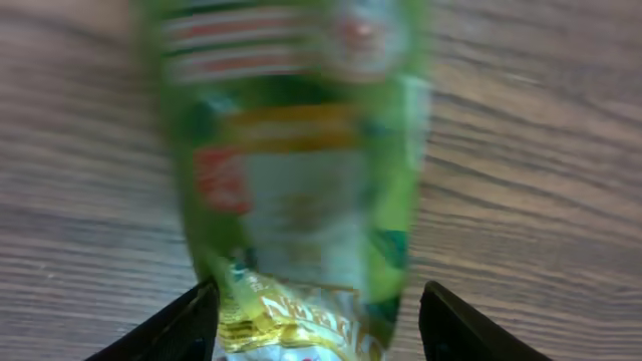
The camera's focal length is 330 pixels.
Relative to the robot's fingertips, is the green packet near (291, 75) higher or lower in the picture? higher
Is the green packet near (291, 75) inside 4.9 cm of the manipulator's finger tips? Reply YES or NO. NO
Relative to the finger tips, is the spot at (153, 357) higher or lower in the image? lower
